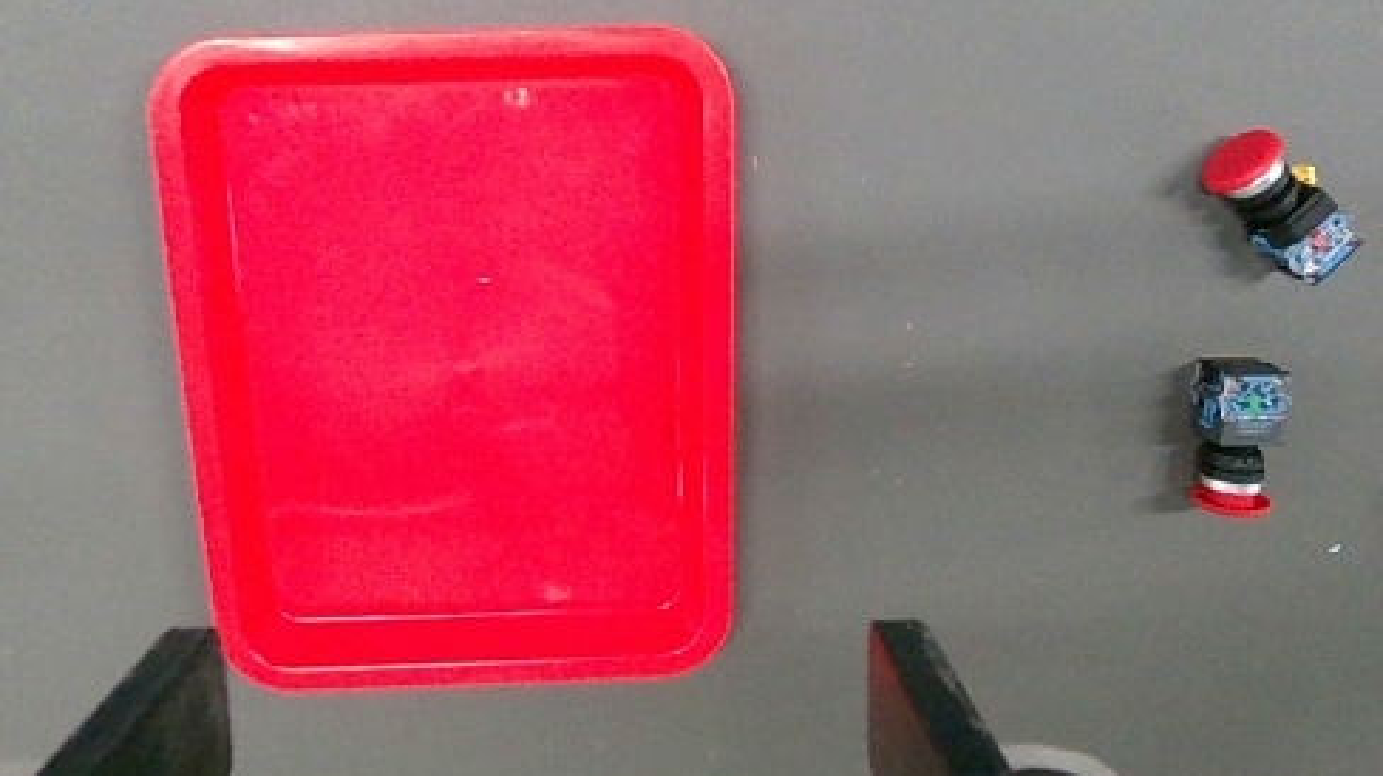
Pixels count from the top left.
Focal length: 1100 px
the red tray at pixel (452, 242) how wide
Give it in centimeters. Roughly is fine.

Maybe 27 cm.

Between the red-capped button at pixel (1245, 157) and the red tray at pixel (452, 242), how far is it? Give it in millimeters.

About 388 mm, straight-line.

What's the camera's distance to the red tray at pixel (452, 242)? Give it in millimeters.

Somewhere near 541 mm.

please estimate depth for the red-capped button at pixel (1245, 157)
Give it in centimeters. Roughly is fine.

53 cm, roughly.

